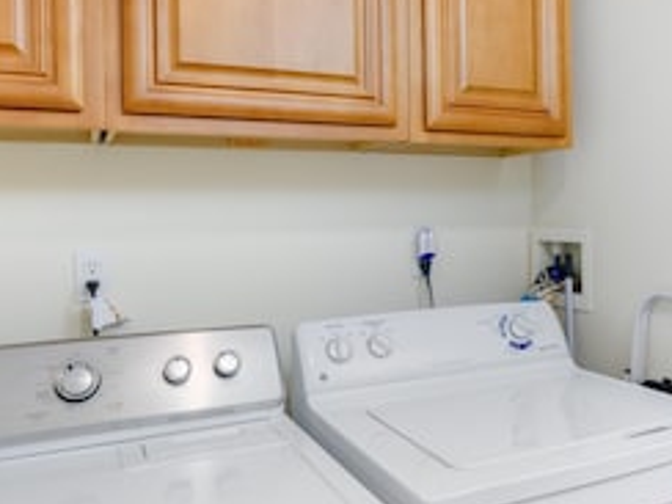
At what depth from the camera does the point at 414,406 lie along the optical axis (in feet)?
5.01

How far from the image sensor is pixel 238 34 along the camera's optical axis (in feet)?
4.75

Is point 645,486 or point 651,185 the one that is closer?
point 645,486

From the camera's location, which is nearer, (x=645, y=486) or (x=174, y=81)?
(x=645, y=486)

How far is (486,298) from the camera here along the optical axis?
2089 mm

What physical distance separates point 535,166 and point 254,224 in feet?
2.99

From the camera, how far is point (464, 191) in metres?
2.06

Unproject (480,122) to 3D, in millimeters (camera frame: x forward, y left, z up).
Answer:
(1671, -370, 324)

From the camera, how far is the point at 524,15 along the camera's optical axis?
5.62ft

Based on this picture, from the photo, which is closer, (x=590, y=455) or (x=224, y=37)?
(x=590, y=455)

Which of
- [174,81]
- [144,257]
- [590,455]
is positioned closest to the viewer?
[590,455]

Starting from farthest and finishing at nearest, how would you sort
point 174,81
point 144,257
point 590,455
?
point 144,257
point 174,81
point 590,455

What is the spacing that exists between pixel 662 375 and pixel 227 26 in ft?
4.26

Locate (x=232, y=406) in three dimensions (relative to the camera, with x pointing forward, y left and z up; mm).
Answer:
(1491, 198, -315)

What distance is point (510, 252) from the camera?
2117 mm

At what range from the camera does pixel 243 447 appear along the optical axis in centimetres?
140

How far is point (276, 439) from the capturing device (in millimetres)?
1426

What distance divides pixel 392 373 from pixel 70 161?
88 cm

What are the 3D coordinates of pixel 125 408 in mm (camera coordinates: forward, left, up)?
(1421, 390, -298)

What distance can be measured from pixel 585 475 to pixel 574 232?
0.94 metres

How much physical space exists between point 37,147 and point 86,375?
1.83 ft

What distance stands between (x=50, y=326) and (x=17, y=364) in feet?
0.90

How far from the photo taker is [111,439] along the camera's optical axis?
4.69 ft
